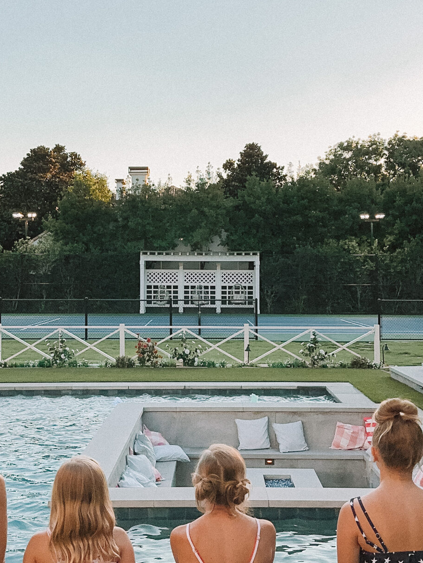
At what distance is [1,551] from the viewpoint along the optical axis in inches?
130

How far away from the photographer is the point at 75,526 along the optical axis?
3038 mm

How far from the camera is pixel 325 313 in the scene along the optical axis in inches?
1255

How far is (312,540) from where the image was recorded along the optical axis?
22.0 ft

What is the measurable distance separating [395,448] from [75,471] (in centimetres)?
127

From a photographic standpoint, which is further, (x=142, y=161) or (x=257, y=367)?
(x=142, y=161)

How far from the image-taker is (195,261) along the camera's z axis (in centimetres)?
3576

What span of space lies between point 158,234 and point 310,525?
32492 millimetres

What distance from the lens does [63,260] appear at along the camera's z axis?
33.6 metres

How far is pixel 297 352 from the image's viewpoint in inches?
722

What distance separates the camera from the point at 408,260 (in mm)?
33066

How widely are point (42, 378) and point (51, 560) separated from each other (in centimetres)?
1135

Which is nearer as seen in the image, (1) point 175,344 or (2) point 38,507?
(2) point 38,507

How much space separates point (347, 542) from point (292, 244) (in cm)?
3677

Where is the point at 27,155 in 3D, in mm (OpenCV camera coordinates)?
(-15128, -10409, 62681)

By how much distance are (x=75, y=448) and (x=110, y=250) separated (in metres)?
28.9

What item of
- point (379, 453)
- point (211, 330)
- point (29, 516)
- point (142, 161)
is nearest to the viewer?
point (379, 453)

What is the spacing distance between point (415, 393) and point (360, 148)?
41.9m

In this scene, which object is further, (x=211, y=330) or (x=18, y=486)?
(x=211, y=330)

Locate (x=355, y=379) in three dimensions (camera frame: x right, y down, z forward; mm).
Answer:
(2637, 1796, 14195)

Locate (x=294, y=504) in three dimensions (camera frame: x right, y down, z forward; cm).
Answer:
(73, 197, 683)

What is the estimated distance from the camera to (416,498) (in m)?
3.09

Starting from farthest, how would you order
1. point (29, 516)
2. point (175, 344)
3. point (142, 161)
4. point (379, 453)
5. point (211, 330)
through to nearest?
point (142, 161) > point (211, 330) > point (175, 344) > point (29, 516) > point (379, 453)
